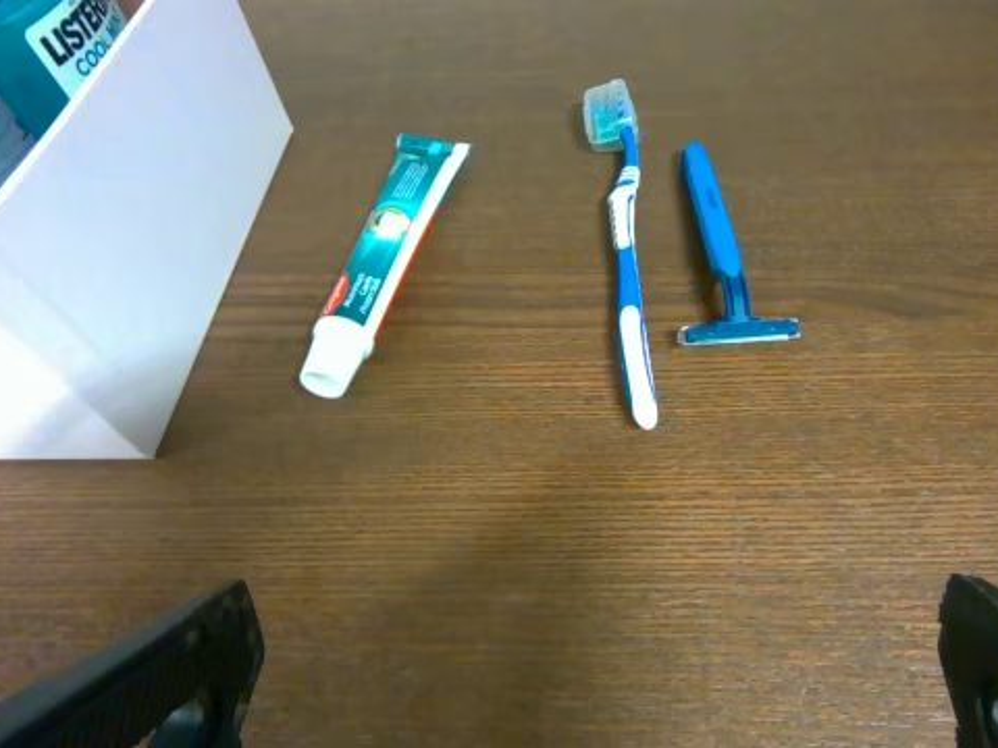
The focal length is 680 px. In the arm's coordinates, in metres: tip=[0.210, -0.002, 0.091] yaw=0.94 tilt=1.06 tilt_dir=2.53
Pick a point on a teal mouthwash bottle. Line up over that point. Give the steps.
Teal mouthwash bottle: at (36, 42)
Where the gripper would land: (596, 736)
Error right in the image: about -0.177 m
Error up in the image: about 0.181 m
Image right, in the arm's axes = (cos(yaw), sin(yaw)) = (cos(0.94), sin(0.94)) = (0.590, 0.808)
Image up, in the arm's axes = (-sin(yaw), cos(yaw)) = (-0.808, 0.590)
Move = error right * image right + error up * image up = -0.177 * (0.590, 0.808) + 0.181 * (-0.808, 0.590) = (-0.251, -0.036) m
Goal = tip + move = (0.210, -0.002) + (-0.251, -0.036) = (-0.041, -0.038) m
Distance to move = sqrt((-0.251)^2 + (-0.036)^2) = 0.254 m
Lined up already (within 0.02 m)? 0.254 >= 0.02, so no
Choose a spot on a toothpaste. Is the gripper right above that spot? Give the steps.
Toothpaste: at (429, 158)
Where the gripper would land: (596, 736)
Error right in the image: about -0.077 m
Error up in the image: about 0.234 m
Image right, in the arm's axes = (cos(yaw), sin(yaw)) = (cos(0.94), sin(0.94)) = (0.590, 0.808)
Image up, in the arm's axes = (-sin(yaw), cos(yaw)) = (-0.808, 0.590)
Move = error right * image right + error up * image up = -0.077 * (0.590, 0.808) + 0.234 * (-0.808, 0.590) = (-0.235, 0.076) m
Goal = tip + move = (0.210, -0.002) + (-0.235, 0.076) = (-0.025, 0.074) m
Distance to move = sqrt((-0.235)^2 + 0.076^2) = 0.247 m
Lined up (within 0.02 m)? 0.247 >= 0.02, so no
